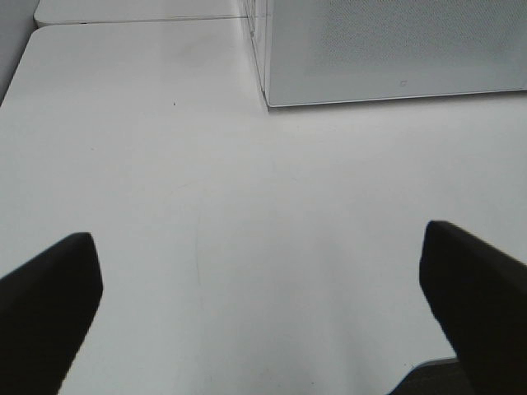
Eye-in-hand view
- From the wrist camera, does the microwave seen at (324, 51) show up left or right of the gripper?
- Right.
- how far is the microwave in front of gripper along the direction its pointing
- 386 mm.
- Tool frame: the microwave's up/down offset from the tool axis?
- 44 mm up.
